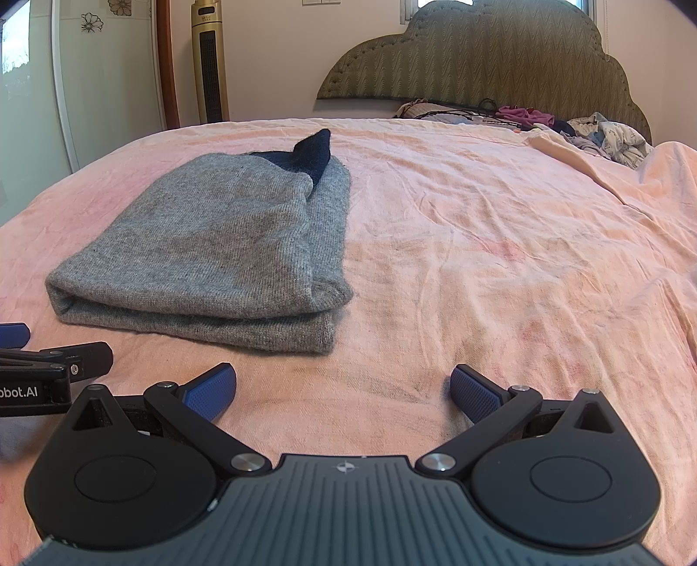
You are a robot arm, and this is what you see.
| depth order the padded green headboard at [478, 60] vs the spot at [424, 183] - farther | The padded green headboard at [478, 60]. |
| range to the spot at [576, 186] | 0.36 m. |
| nearest to cam (the gold tower fan at [210, 65]|the spot at [358, 164]) | The spot at [358, 164]. |
| the spot at [167, 49] depth | 1.03 m. |
| distance from the padded green headboard at [478, 60] to the gold tower fan at [210, 65] | 1.16 m. |
